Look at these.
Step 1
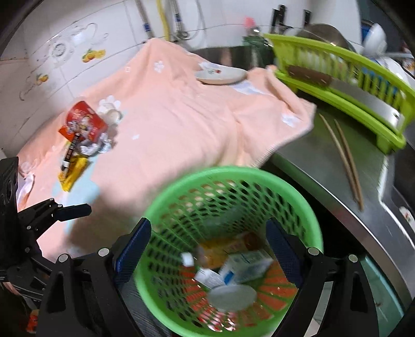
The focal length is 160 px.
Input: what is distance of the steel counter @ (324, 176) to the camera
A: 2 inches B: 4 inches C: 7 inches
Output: C: 7 inches
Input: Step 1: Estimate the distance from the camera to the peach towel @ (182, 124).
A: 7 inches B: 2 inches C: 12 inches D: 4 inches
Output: C: 12 inches
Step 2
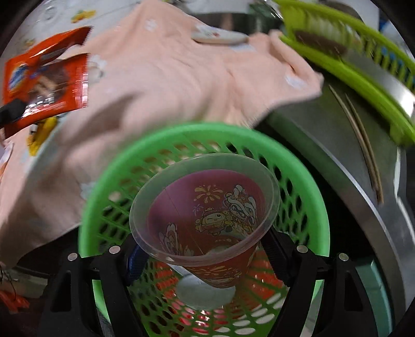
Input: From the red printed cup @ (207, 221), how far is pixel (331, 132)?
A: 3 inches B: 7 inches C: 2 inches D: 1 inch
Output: B: 7 inches
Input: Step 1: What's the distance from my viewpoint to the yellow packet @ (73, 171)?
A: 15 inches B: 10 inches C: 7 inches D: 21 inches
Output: B: 10 inches
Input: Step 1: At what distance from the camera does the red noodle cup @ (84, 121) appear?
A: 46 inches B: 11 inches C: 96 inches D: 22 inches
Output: B: 11 inches
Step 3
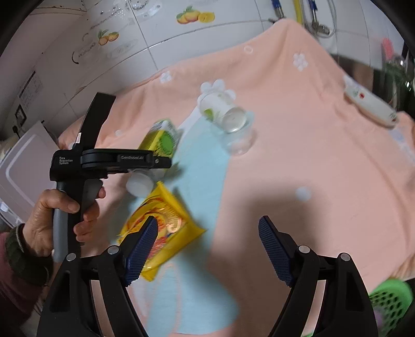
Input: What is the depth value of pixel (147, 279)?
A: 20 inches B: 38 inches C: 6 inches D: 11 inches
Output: C: 6 inches
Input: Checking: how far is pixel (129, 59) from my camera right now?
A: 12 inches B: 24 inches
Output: A: 12 inches
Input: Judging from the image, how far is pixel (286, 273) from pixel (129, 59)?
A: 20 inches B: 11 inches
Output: A: 20 inches
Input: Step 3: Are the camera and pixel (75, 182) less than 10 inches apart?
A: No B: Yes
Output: B: Yes
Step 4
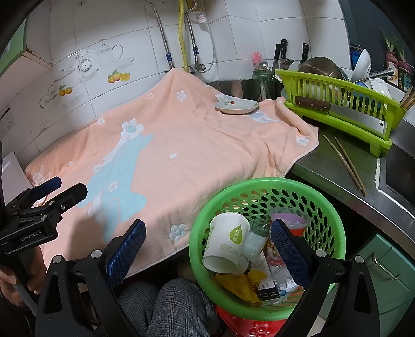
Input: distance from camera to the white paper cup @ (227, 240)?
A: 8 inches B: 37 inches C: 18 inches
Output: A: 8 inches
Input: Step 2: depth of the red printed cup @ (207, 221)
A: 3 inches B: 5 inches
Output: B: 5 inches
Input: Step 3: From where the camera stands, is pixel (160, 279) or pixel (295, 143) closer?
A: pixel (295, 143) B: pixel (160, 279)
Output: B: pixel (160, 279)
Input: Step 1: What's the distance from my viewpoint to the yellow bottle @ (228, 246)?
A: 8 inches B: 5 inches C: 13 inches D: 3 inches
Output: C: 13 inches
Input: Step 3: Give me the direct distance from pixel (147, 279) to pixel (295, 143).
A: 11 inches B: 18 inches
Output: A: 11 inches
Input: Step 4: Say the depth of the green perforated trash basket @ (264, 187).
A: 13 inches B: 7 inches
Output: A: 13 inches
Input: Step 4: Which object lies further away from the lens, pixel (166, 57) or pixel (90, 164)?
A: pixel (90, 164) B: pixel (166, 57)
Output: B: pixel (166, 57)
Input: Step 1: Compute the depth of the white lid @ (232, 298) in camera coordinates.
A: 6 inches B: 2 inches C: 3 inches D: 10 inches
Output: D: 10 inches
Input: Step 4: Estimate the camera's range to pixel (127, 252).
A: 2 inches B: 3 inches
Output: B: 3 inches
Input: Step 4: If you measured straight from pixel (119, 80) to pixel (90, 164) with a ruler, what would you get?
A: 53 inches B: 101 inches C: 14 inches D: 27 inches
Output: C: 14 inches
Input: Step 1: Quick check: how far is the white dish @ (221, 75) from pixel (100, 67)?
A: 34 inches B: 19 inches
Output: B: 19 inches
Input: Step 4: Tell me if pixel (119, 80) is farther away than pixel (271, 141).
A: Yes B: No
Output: A: Yes
